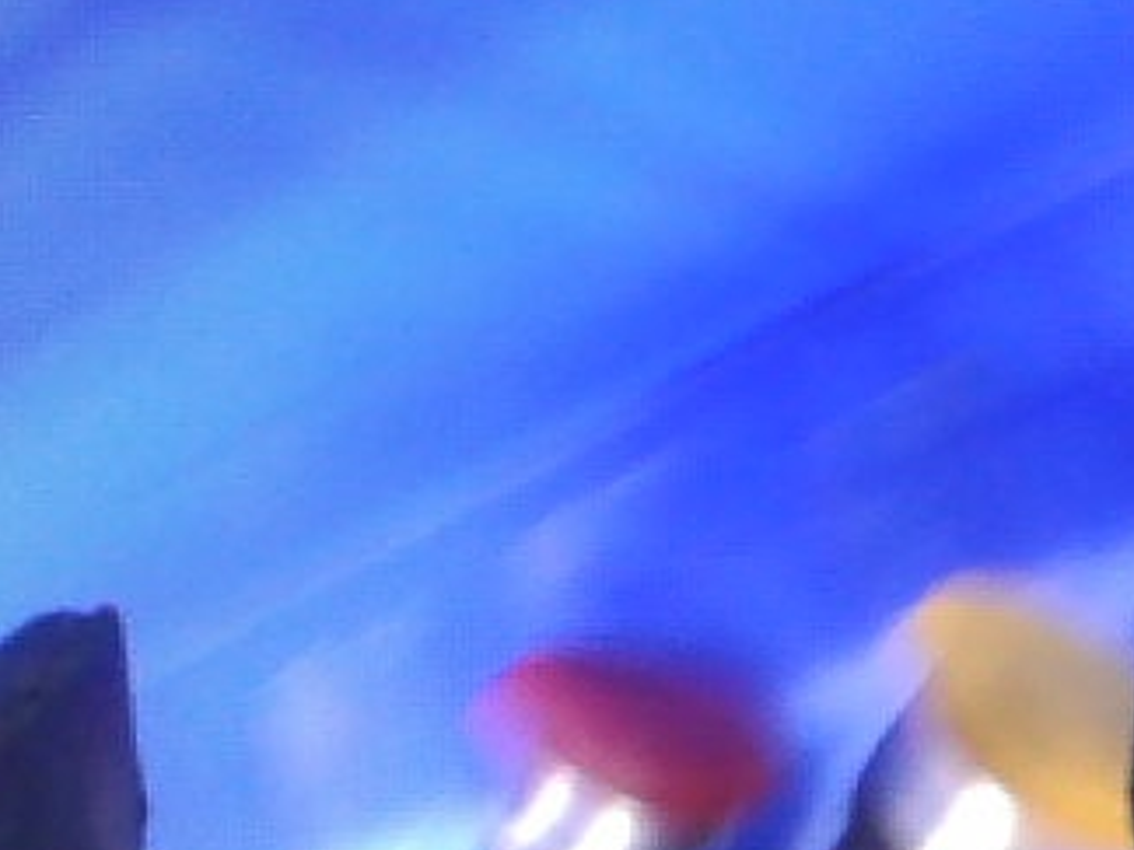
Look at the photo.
Q1. Which one is closer up, the blue supply bin or the red-capped button?
A1. the blue supply bin

Q2. Guess the length of the red-capped button. Answer in millimeters. A rough figure will do.
A2. 35 millimeters

Q3. How wide must the gripper open to fit around the red-capped button, in millimeters? A rough figure will do.
A3. 17 millimeters

